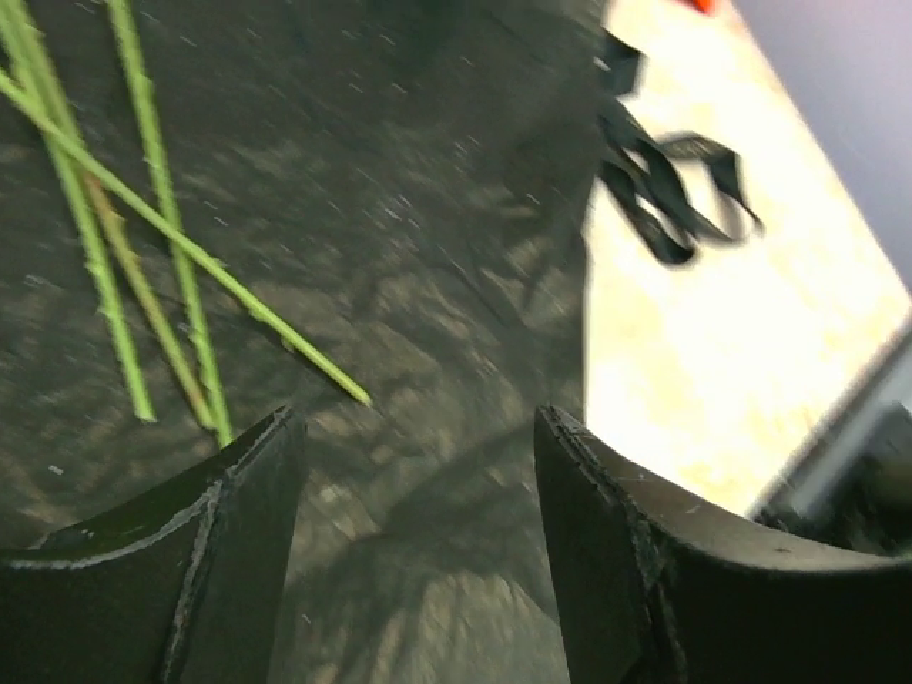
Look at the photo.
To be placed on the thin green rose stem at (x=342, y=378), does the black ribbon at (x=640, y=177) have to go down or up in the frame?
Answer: Down.
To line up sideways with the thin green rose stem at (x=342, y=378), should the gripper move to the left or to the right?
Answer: Left.
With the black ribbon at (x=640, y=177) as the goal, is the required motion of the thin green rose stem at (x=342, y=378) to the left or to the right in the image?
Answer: Right.
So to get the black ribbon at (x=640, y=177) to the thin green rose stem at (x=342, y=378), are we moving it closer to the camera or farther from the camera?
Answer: Closer.
